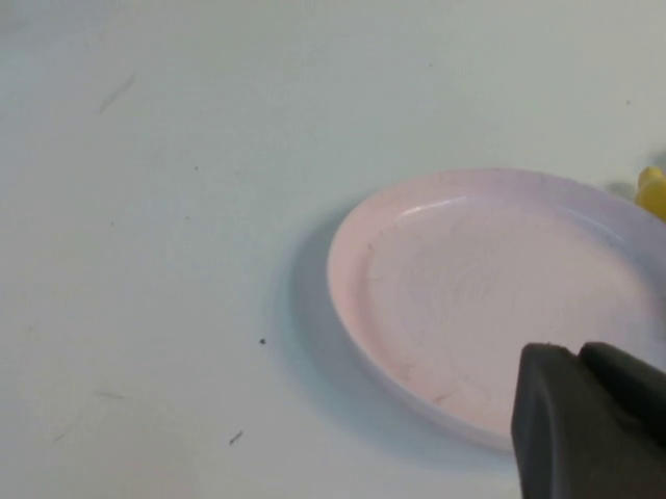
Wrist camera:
> Please give distance of the point at column 36, row 320 from the point at column 279, row 220.
a. 72 millimeters
b. 134 millimeters
c. 251 millimeters
d. 468 millimeters
b. 134 millimeters
> the point at column 279, row 220 or the point at column 36, row 320 nearer to camera
a. the point at column 279, row 220
b. the point at column 36, row 320
b. the point at column 36, row 320
> hey which is further back, the point at column 289, row 408 or the point at column 485, row 101
a. the point at column 485, row 101
b. the point at column 289, row 408
a. the point at column 485, row 101
> how far is the point at column 485, row 101 from the point at column 106, row 250 in real life
a. 428 millimeters
b. 293 millimeters
b. 293 millimeters
